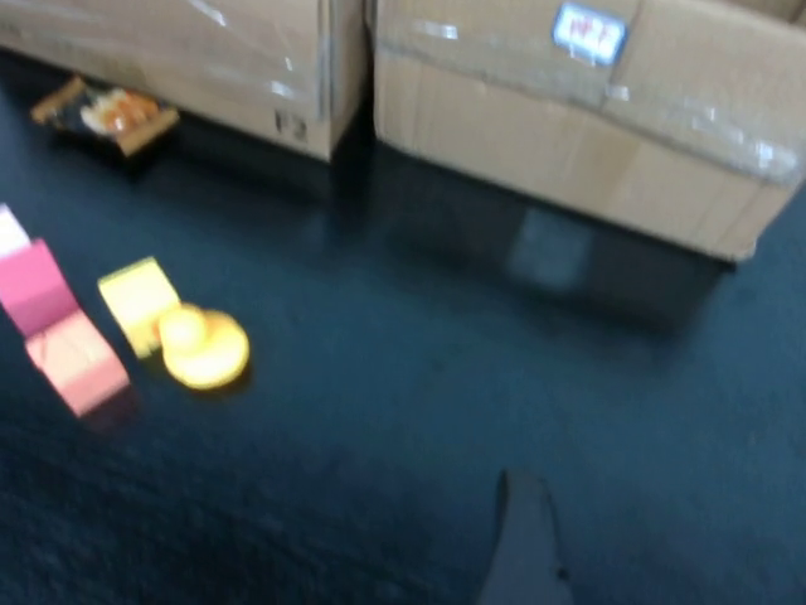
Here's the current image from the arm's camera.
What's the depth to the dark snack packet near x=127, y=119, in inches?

21.7 in

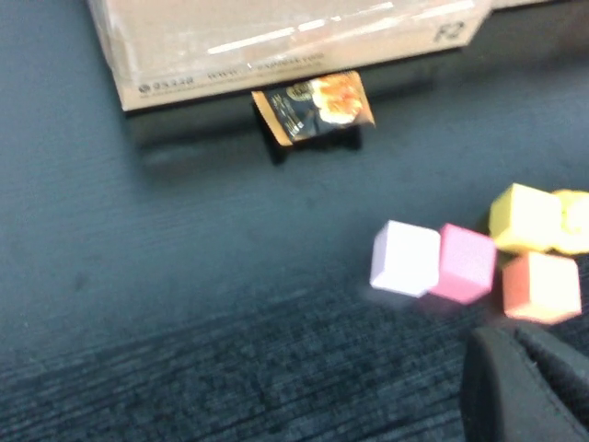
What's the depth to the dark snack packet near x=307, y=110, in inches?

16.8 in

